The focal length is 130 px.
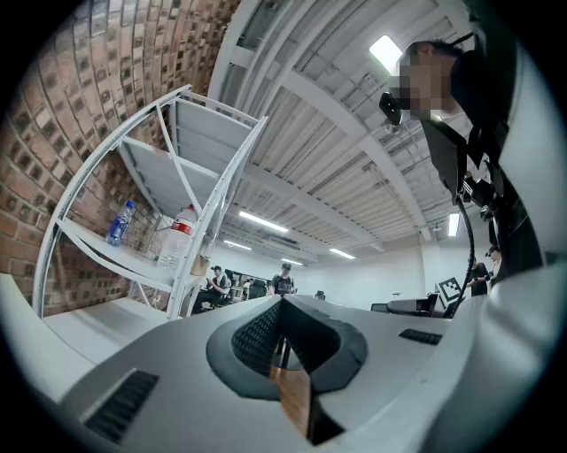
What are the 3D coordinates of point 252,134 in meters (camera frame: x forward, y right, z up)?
(0.604, -0.165, 0.470)

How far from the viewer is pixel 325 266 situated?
17.545ft

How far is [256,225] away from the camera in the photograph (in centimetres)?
442.0

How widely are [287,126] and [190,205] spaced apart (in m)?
1.71

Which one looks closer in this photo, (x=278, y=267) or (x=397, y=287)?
(x=397, y=287)

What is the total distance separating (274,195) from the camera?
117.61 inches

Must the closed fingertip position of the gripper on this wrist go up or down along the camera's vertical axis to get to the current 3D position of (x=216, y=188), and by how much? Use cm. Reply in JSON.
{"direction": "up", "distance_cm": 17.9}

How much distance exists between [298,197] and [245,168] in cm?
111.7

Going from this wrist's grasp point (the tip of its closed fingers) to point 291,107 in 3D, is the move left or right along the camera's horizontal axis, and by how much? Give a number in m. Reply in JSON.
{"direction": "right", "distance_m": 0.091}

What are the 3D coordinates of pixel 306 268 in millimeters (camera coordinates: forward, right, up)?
(5501, 934, -1870)

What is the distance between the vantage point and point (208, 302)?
100.69 inches

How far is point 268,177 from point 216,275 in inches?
99.39

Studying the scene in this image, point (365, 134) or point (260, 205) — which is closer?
point (365, 134)

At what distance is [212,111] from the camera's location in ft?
1.93

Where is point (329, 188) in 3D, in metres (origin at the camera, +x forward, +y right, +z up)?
(2.528, 0.890, 0.713)

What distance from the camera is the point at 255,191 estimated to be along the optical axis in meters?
3.00

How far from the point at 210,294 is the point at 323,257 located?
4424 millimetres

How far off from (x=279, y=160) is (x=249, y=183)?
0.94 meters

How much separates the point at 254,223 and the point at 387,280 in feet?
15.58

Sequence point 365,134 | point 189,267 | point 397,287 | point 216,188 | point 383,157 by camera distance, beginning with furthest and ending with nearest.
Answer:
point 397,287 → point 383,157 → point 365,134 → point 216,188 → point 189,267

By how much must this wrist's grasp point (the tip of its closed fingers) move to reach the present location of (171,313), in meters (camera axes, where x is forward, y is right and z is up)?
(0.142, -0.306, -0.183)

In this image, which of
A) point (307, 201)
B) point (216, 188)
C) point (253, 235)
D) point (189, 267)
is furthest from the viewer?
point (253, 235)

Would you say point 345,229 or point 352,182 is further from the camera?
point 345,229

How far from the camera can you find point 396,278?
3.29 m

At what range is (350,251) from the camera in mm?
4972

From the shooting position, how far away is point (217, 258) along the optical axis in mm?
4709

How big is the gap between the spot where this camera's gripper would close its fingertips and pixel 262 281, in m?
3.55
